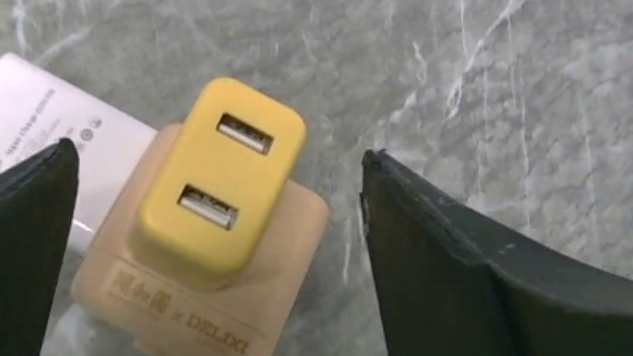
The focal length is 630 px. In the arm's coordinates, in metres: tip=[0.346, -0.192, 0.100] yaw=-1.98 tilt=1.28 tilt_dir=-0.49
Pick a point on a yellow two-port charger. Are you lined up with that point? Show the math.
Yellow two-port charger: pixel (218, 204)
Going straight down, the gripper lands at: (218, 162)
Error right in the picture ≈ -0.003 m
Error up in the picture ≈ -0.013 m
Picture right, in the arm's axes = (cos(yaw), sin(yaw)) = (cos(-1.98), sin(-1.98)) = (-0.398, -0.917)
Picture up, in the arm's axes = (-sin(yaw), cos(yaw)) = (0.917, -0.398)
Move = error right × picture right + error up × picture up = -0.003 × (-0.398, -0.917) + (-0.013) × (0.917, -0.398) = (-0.011, 0.008) m
New position = tip + move = (0.346, -0.192) + (-0.011, 0.008) = (0.335, -0.184) m
Length of the move = √((-0.011)² + 0.008²) = 0.014 m
Lined up (within 0.02 m)? 0.014 < 0.02, so yes
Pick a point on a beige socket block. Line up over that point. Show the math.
Beige socket block: pixel (198, 339)
Going straight down, the gripper lands at: (218, 162)
Error right in the picture ≈ 0.003 m
Error up in the picture ≈ -0.039 m
Picture right, in the arm's axes = (cos(yaw), sin(yaw)) = (cos(-1.98), sin(-1.98)) = (-0.398, -0.917)
Picture up, in the arm's axes = (-sin(yaw), cos(yaw)) = (0.917, -0.398)
Move = error right × picture right + error up × picture up = 0.003 × (-0.398, -0.917) + (-0.039) × (0.917, -0.398) = (-0.037, 0.013) m
New position = tip + move = (0.346, -0.192) + (-0.037, 0.013) = (0.309, -0.179) m
Length of the move = √((-0.037)² + 0.013²) = 0.039 m
Lined up to begin with (within 0.02 m)? 0.039 ≥ 0.02, so no
